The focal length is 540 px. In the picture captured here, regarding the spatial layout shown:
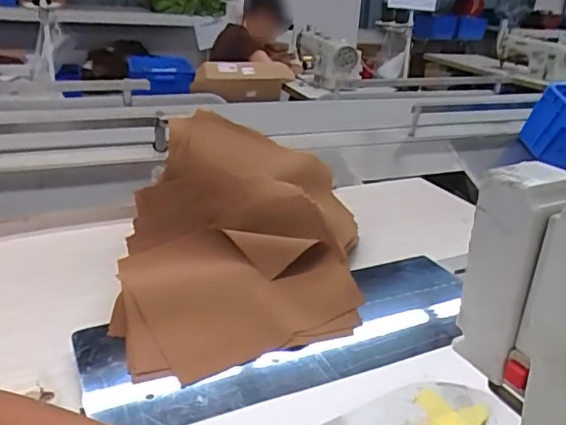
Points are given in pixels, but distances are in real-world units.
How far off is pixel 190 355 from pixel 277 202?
0.221 m

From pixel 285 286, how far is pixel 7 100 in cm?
158.8

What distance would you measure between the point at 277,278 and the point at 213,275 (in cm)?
7.1

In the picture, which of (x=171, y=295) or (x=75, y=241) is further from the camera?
(x=75, y=241)

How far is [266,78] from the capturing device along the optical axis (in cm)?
239.2

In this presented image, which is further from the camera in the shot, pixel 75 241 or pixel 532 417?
pixel 75 241

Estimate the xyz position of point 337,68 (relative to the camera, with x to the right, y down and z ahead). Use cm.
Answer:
(26.8, -71.2, 265.5)

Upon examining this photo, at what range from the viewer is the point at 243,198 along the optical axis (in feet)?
2.187

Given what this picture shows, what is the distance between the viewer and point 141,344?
53.6 cm

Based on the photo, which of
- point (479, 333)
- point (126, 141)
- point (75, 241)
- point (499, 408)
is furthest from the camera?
point (126, 141)

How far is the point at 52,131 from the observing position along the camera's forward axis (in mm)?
1210

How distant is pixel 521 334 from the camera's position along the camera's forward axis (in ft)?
0.995

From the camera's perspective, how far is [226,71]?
2157 millimetres

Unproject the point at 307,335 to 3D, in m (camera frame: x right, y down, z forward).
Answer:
(0.026, 0.127, 0.560)

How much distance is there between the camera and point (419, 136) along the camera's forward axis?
159.4 centimetres

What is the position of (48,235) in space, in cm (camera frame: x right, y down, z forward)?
(-32.8, 3.3, 77.7)

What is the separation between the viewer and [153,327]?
0.552 m

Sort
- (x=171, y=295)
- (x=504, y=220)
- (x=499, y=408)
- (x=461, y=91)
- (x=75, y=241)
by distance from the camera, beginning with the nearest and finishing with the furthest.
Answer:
1. (x=504, y=220)
2. (x=499, y=408)
3. (x=171, y=295)
4. (x=75, y=241)
5. (x=461, y=91)

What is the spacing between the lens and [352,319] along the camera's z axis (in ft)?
1.932

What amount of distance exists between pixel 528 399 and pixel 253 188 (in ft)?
1.434

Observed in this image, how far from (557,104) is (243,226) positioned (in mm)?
1292

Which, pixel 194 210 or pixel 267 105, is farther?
pixel 267 105

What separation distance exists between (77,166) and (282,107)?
80.5 centimetres
